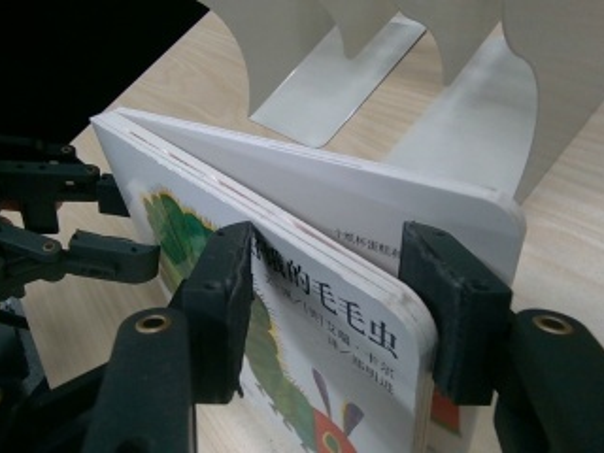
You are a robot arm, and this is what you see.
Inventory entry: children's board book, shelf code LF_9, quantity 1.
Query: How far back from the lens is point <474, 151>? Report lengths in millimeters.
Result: 240 millimeters
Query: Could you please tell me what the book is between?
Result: The black gripper fingers
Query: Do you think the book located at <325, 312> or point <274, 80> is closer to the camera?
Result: The book located at <325, 312>
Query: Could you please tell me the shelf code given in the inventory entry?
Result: The shelf code is LF_9.
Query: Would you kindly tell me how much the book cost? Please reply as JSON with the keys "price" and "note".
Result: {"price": null, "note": "The price can't be told from the photo."}
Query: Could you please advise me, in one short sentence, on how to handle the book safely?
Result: Hold it firmly but gently by its covers, taking care not to bend the corners.
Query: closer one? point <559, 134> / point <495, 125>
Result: Point <559, 134>
